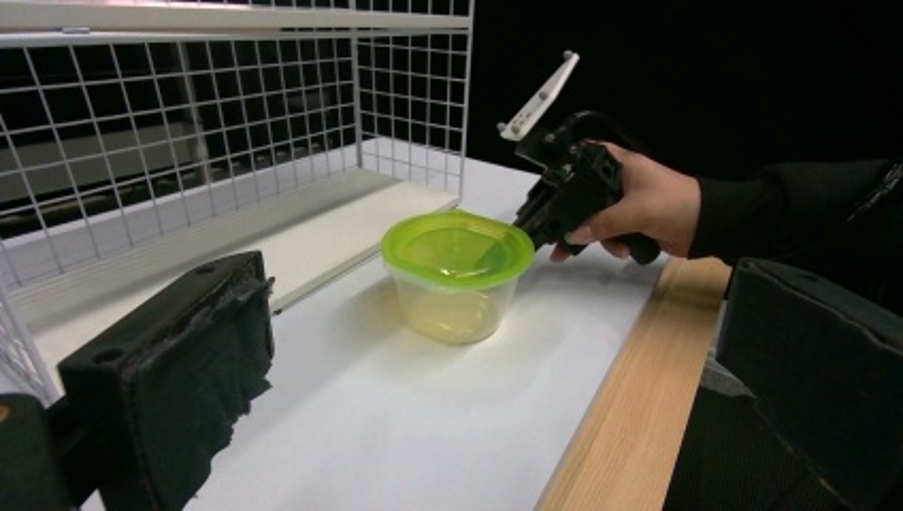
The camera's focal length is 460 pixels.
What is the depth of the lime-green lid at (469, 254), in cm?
32.9
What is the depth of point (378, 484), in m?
0.227
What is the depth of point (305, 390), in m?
0.278
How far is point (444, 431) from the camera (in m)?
0.258
